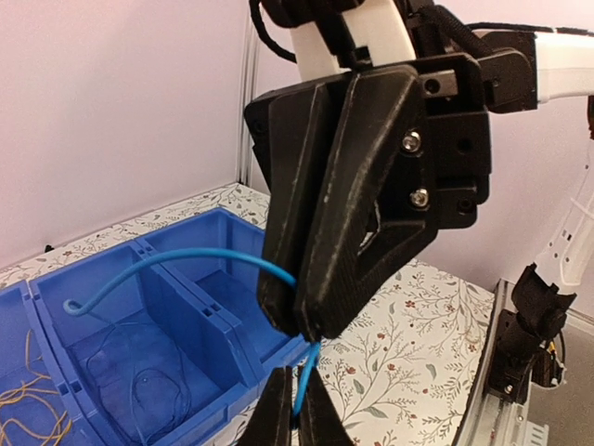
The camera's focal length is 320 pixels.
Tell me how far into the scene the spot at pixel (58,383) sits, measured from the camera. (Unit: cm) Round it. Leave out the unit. 18
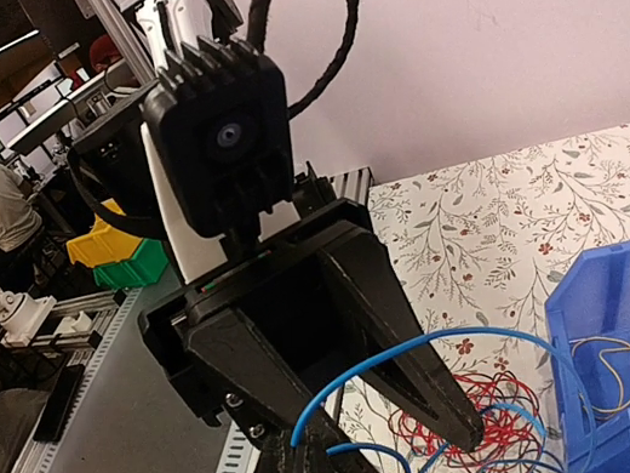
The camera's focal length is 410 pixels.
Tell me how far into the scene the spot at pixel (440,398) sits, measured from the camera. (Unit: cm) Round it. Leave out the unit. 11
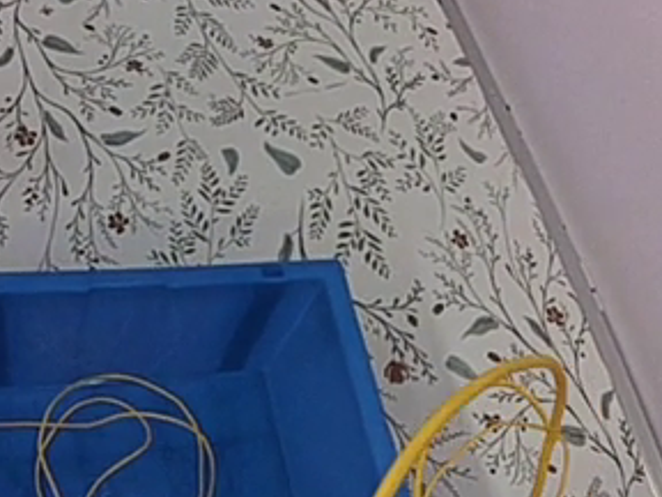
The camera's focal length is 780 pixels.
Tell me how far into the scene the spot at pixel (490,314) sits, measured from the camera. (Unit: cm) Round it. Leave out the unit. 55
